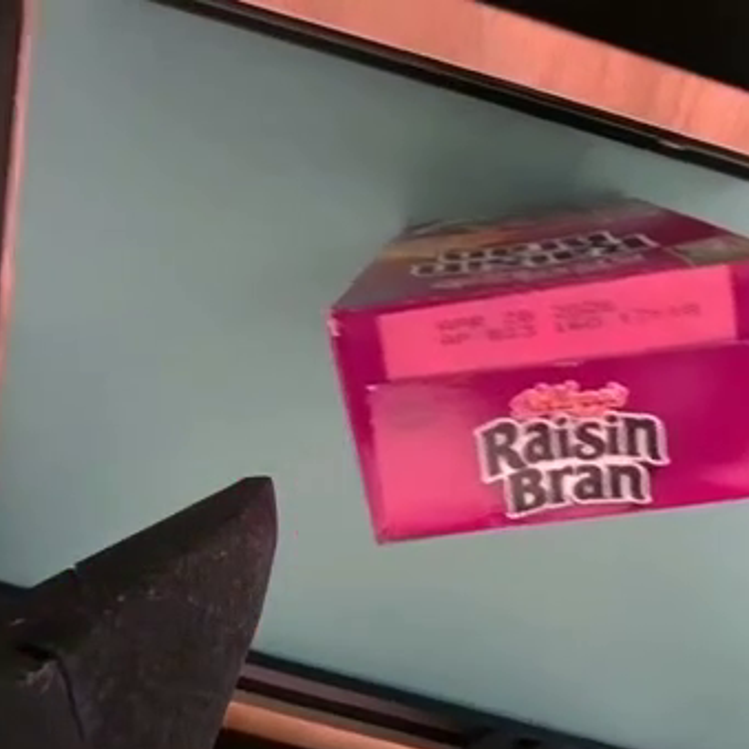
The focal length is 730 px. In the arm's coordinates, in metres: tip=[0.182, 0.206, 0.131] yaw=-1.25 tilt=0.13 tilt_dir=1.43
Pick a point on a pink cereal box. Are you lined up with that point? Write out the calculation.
Pink cereal box: pixel (557, 398)
Spot straight below the gripper: (545, 483)
Offset right in the image ≈ 0.002 m
Offset up in the image ≈ 0.015 m
Image right, in the arm's axes = (cos(yaw), sin(yaw)) = (cos(-1.25), sin(-1.25)) = (0.315, -0.949)
Image up, in the arm's axes = (-sin(yaw), cos(yaw)) = (0.949, 0.315)
Move = offset right × image right + offset up × image up = 0.002 × (0.315, -0.949) + 0.015 × (0.949, 0.315) = (0.015, 0.003) m
Goal = tip + move = (0.182, 0.206) + (0.015, 0.003) = (0.197, 0.209) m
Length of the move = √(0.015² + 0.003²) = 0.015 m
Lined up (within 0.02 m)? 0.015 < 0.02, so yes
